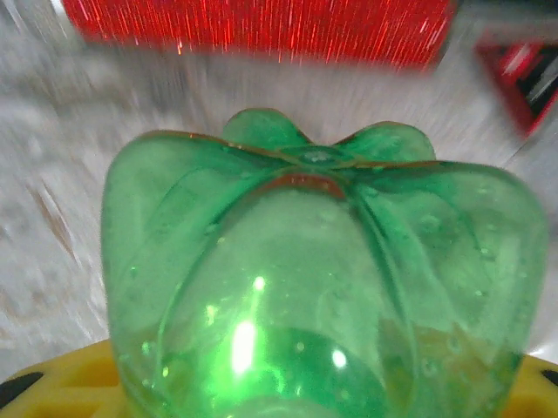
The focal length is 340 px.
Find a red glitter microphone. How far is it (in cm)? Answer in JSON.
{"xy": [398, 32], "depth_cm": 15.3}
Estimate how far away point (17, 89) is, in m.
0.21
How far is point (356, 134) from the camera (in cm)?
19.4
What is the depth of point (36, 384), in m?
0.06
